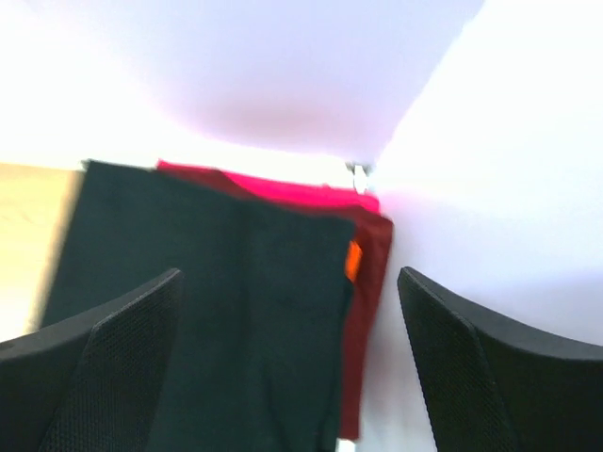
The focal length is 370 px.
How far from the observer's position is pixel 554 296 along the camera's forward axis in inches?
7.05

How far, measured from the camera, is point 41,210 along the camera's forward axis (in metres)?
0.37

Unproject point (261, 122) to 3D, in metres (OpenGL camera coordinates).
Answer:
(-0.042, 0.107, -0.375)

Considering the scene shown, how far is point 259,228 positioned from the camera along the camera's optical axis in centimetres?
32.0

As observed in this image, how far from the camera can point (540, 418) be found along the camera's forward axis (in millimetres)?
63

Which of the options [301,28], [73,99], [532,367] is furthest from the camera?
[73,99]

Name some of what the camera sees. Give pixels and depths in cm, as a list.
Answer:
- maroon t-shirt (369, 282): 34.7 cm

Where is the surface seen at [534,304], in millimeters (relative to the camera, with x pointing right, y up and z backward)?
(119, -39, -189)

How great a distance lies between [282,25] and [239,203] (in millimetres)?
142

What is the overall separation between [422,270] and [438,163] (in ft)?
0.28

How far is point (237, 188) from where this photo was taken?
36.3 centimetres

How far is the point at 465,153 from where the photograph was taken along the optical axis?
0.26m

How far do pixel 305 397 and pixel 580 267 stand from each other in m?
0.22

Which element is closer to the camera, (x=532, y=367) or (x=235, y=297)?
(x=532, y=367)

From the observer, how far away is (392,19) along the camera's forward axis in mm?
258

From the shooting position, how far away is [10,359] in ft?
0.21

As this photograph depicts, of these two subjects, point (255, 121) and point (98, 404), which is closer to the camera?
point (98, 404)

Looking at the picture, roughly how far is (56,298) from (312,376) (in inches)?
8.20
